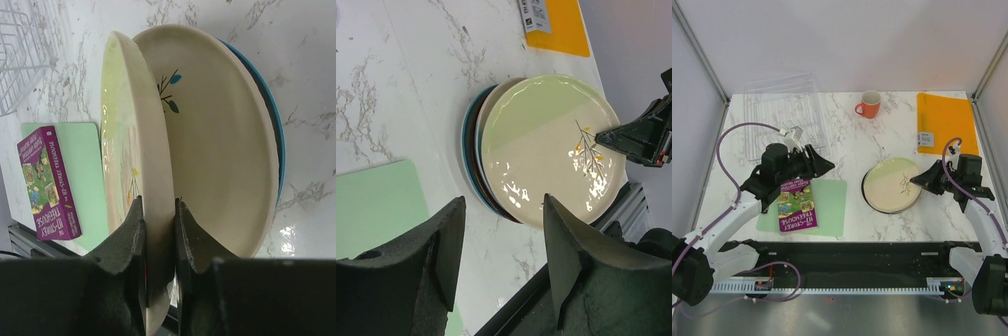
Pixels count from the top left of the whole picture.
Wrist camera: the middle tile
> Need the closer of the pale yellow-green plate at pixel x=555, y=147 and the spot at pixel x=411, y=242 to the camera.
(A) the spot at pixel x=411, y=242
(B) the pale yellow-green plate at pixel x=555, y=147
A
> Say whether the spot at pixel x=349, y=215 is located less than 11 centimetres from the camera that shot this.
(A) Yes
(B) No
B
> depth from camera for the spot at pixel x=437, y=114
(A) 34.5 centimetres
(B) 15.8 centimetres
A
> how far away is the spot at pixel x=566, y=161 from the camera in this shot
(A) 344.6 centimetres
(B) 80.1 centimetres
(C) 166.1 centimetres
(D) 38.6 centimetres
D
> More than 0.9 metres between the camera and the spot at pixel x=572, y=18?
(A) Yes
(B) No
B
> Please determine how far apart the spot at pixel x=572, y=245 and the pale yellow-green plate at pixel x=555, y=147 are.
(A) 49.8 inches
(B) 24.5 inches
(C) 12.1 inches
C
